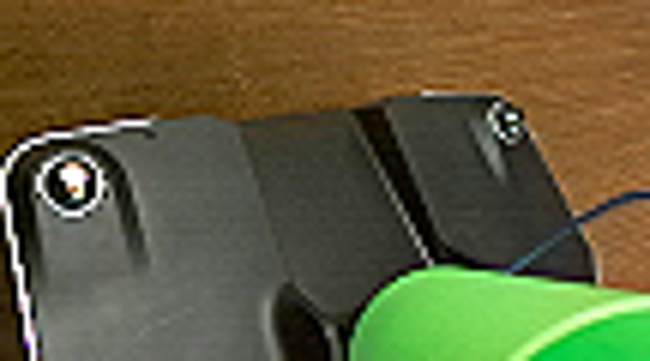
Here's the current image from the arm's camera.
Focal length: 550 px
* **distance camera to the surface at x=45, y=219:** 441 mm
* **the surface at x=15, y=207 observed depth:** 433 mm
* **nearer to lens (the surface at x=303, y=213 / the surface at x=39, y=237):** The surface at x=39, y=237
* **depth reading for the surface at x=69, y=75:** 723 mm
* **measured depth of the surface at x=237, y=99:** 731 mm
* **the surface at x=285, y=69 depth:** 778 mm
* **the surface at x=237, y=99 / the surface at x=45, y=219 distance:** 344 mm
